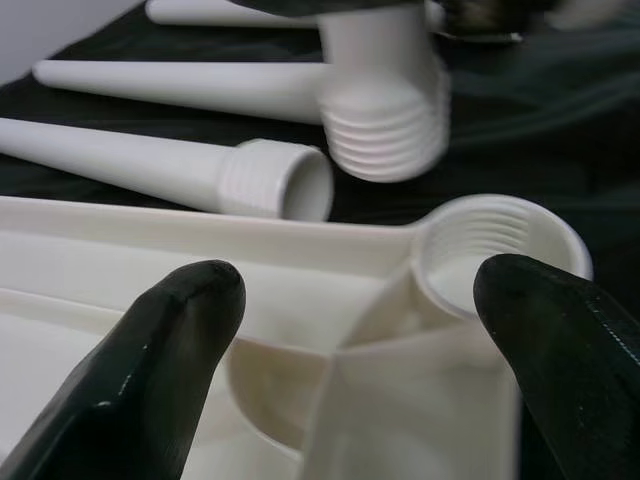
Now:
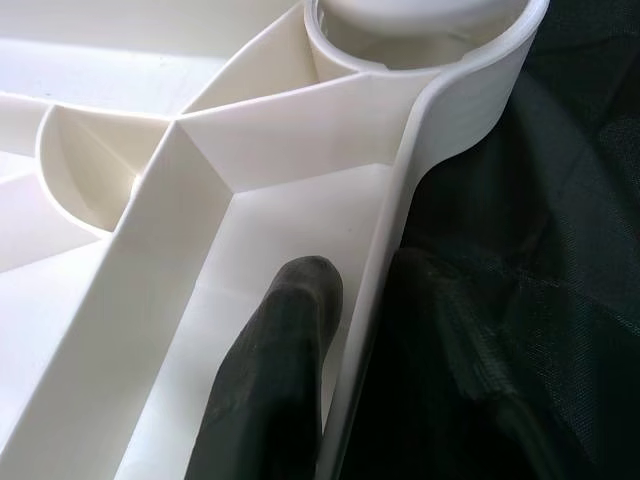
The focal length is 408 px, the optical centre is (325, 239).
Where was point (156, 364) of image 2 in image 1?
out of view
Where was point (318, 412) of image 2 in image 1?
on the gripper
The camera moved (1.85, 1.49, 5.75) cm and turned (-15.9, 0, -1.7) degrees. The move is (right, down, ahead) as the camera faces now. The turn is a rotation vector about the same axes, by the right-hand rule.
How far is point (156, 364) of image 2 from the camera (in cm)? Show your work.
Match in image 1: out of view, so can't triangulate
Estimated depth: about 12.1 cm
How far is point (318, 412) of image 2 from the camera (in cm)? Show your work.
Match in image 1: it moves with the camera, so can't triangulate
Estimated depth: about 6.3 cm
